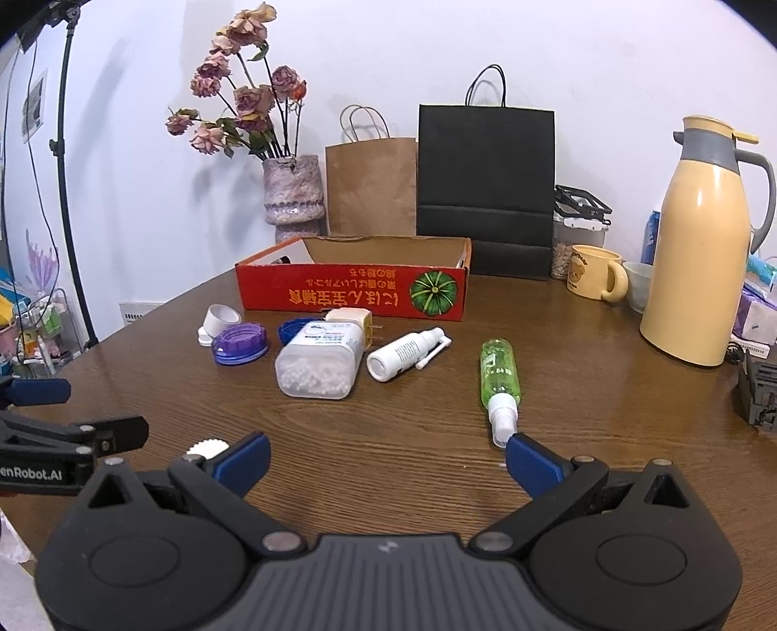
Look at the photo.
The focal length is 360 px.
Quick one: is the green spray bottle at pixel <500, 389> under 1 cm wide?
No

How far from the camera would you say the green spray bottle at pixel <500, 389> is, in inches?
10.6

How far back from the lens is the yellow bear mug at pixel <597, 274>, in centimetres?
51.6

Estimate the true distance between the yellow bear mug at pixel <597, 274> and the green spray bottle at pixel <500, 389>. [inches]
15.3

